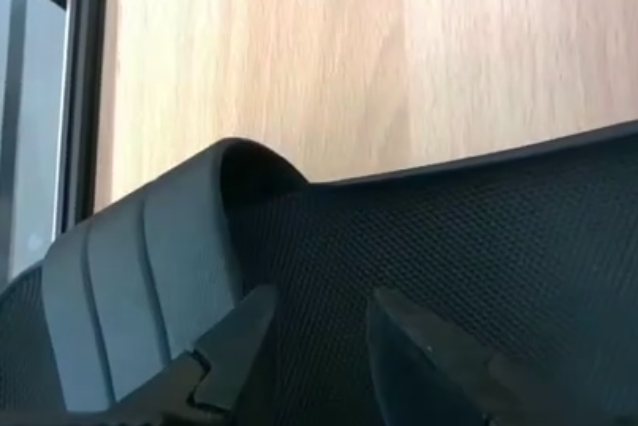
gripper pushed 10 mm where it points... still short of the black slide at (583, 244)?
yes

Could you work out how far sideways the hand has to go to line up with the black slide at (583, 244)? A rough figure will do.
right 7 cm

